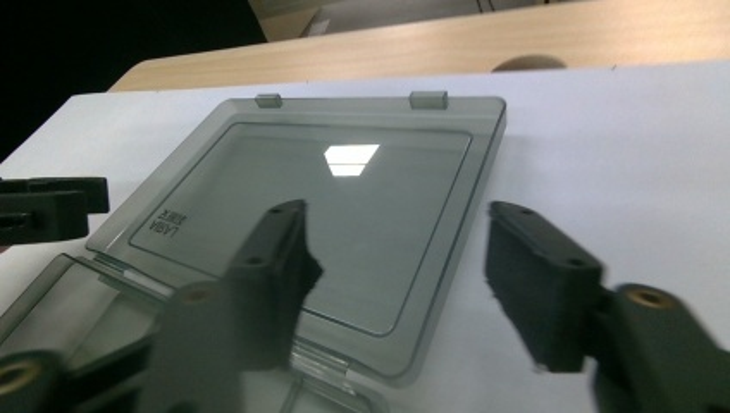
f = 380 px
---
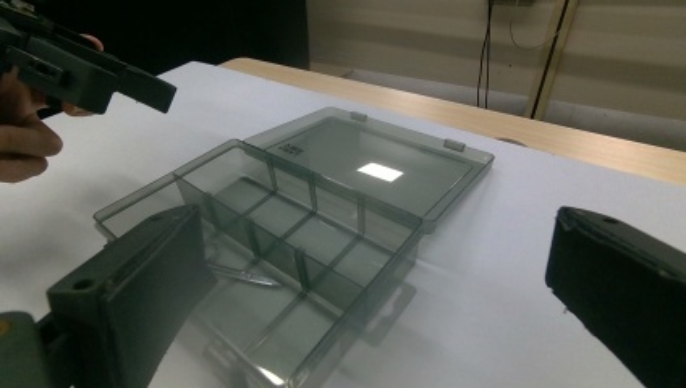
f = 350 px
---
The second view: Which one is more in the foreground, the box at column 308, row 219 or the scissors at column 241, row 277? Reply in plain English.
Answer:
The scissors is nearer.
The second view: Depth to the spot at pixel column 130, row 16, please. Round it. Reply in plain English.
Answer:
The camera is 85 cm from the spot at pixel column 130, row 16.
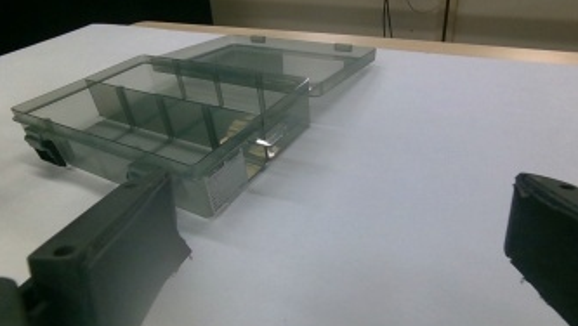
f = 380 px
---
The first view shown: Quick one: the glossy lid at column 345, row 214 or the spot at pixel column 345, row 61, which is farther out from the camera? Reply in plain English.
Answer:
The spot at pixel column 345, row 61 is farther.
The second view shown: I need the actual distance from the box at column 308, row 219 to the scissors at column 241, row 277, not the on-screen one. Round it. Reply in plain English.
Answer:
The distance is about 7 cm.
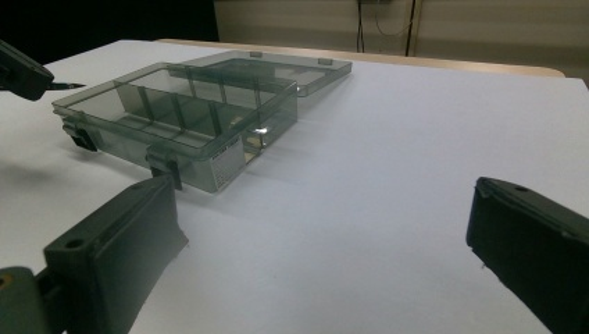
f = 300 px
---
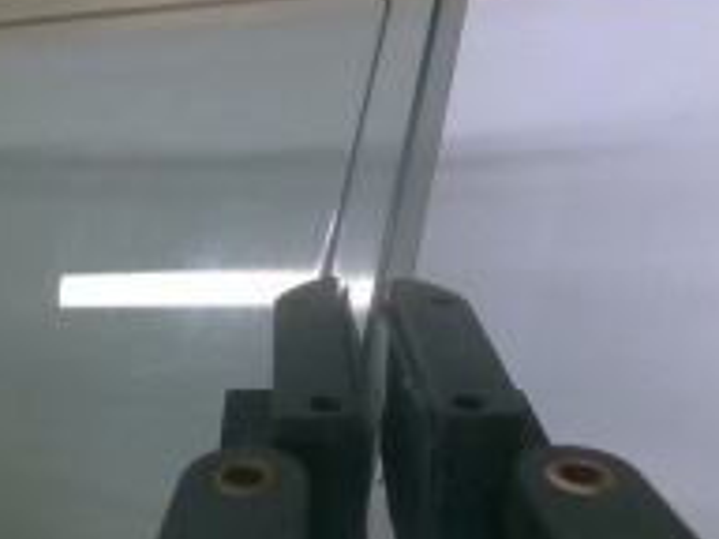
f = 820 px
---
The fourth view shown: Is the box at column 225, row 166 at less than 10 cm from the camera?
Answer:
no
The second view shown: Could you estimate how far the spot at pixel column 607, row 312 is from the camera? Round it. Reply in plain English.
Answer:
Approximately 7 cm.
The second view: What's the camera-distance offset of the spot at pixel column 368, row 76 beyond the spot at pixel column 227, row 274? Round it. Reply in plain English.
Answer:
The gap is 145 cm.
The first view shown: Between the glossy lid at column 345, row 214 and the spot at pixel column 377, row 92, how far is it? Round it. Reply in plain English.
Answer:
That's roughly 10 cm.
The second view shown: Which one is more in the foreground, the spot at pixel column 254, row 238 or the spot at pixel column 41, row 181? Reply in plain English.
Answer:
The spot at pixel column 254, row 238 is in front.
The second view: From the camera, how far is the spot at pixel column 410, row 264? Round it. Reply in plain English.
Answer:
Close to 24 cm.
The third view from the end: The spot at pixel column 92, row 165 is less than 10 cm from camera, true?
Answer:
no
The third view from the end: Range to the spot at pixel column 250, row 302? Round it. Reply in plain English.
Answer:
Its depth is about 18 cm.
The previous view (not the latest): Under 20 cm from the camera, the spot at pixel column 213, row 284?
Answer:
yes
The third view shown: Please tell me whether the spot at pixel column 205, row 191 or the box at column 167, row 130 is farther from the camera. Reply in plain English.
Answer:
The box at column 167, row 130.
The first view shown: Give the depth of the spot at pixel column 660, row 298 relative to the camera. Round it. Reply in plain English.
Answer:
Estimated at 7 cm.
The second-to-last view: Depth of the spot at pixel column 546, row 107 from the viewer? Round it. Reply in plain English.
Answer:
Approximately 29 cm.
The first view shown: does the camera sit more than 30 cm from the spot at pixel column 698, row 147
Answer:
no
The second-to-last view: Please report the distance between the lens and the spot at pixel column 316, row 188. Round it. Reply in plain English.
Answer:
22 cm or so.
